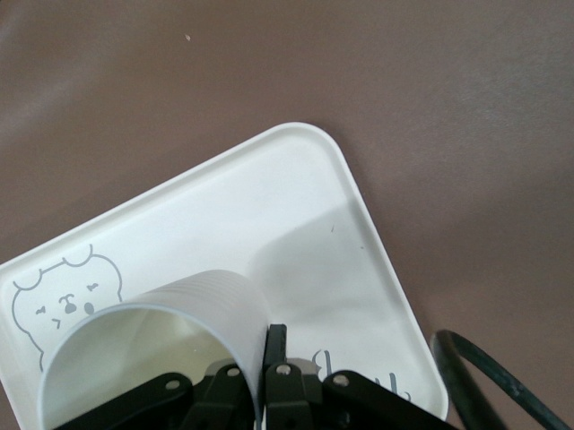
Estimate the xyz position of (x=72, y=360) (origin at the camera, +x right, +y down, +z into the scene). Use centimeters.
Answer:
(-7.5, 5.0, 11.9)

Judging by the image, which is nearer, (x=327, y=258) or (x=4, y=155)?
(x=327, y=258)

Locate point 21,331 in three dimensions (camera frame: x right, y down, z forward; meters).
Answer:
(-0.215, 0.093, 0.277)

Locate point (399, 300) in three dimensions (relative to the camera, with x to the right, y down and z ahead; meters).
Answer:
(0.072, 0.055, 0.227)

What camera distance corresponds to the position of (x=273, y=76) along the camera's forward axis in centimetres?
23.6

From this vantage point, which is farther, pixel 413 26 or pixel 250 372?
pixel 413 26

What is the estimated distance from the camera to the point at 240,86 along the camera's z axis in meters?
0.240

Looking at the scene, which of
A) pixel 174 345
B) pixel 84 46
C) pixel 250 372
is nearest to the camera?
pixel 250 372

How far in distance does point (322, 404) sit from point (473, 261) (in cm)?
16.1

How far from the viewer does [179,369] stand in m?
0.174

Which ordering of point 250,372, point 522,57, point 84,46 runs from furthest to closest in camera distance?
point 84,46 > point 522,57 > point 250,372

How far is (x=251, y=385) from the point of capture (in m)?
0.113

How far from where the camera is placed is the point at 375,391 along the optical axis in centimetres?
10.4

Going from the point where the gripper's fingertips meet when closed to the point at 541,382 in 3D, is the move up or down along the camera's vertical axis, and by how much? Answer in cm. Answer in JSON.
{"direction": "down", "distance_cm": 4.5}

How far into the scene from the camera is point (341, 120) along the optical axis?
0.755 feet

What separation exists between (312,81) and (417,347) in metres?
0.189

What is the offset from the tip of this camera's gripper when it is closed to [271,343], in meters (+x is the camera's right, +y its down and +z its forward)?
(0.004, -0.008, -0.022)

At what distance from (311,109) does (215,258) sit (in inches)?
4.83

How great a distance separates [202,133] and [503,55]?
201 mm

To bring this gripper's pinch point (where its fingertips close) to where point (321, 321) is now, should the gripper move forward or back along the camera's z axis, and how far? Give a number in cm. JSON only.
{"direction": "forward", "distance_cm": 7.3}

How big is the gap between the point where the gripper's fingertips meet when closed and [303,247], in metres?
0.084

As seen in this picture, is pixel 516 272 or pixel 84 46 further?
pixel 84 46

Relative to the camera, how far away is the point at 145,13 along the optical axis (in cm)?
24.8

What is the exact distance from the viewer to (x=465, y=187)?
0.219 m

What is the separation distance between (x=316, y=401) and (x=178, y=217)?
0.583ft

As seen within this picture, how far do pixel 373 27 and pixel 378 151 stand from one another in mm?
81

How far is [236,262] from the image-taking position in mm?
244
